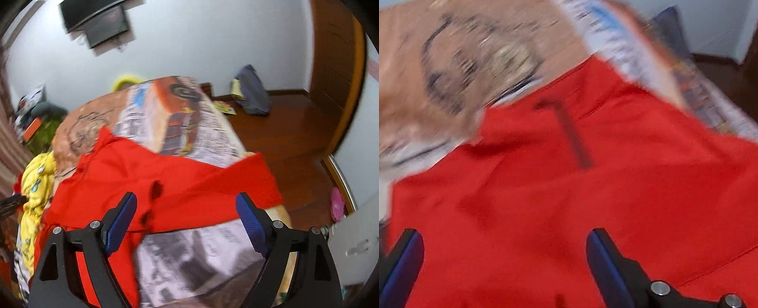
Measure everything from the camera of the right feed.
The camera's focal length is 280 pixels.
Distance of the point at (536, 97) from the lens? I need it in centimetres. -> ~41.3 cm
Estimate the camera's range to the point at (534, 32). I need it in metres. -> ~0.514 m
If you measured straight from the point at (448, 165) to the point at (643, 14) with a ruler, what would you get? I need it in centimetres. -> ~149.8 cm
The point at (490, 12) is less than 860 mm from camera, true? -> Yes
